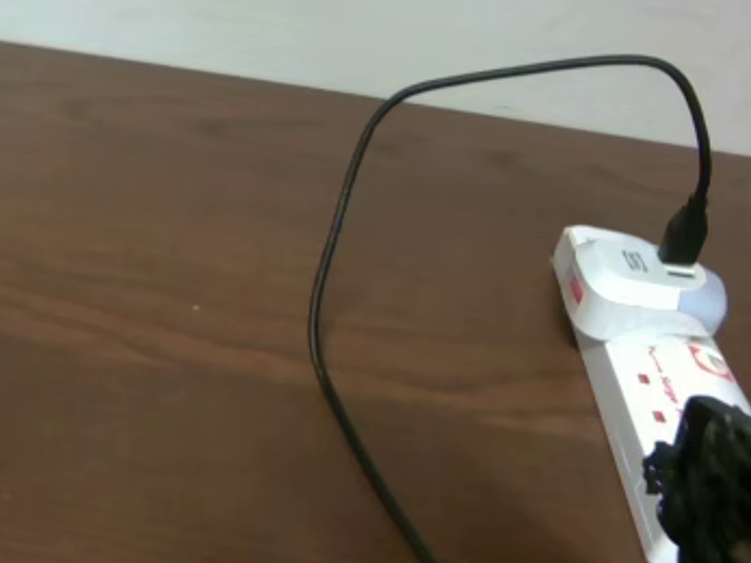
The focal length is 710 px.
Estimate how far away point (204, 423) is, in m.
0.30
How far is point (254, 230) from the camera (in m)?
0.42
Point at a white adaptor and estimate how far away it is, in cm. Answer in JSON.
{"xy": [643, 304], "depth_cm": 33.6}
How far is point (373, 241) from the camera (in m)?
0.43
